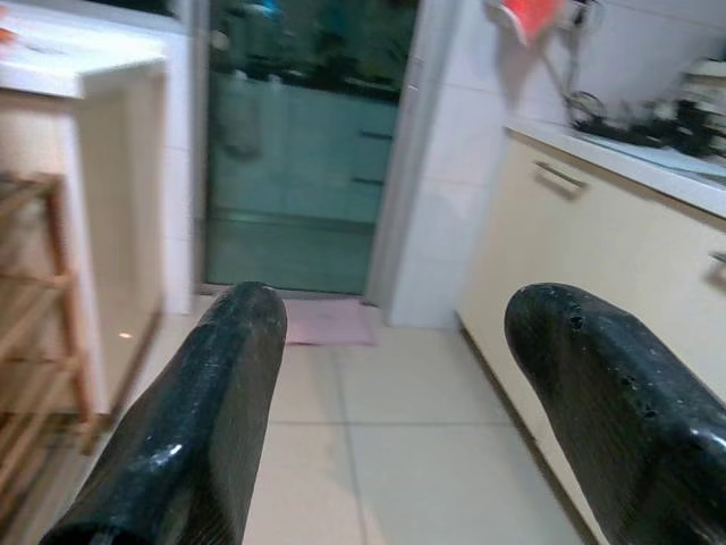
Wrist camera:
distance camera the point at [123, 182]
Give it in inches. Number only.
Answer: 37.0
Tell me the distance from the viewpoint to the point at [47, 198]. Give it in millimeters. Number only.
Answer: 732
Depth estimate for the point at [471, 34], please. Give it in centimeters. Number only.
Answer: 116.0
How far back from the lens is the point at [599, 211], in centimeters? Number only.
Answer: 95.4
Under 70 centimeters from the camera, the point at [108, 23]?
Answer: No.
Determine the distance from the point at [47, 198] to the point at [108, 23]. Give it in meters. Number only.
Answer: 0.555
